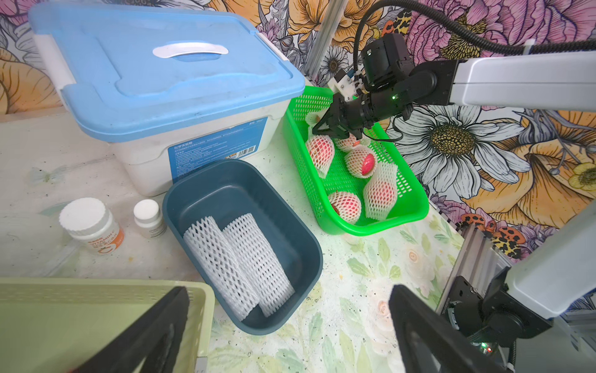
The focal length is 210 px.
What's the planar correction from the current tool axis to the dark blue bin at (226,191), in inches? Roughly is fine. Move the gripper 5in to the left and 4in down.
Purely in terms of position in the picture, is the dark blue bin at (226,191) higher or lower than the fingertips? The dark blue bin at (226,191) is higher in the picture.
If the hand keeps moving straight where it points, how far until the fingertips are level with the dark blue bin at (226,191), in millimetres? Looks like 295mm.
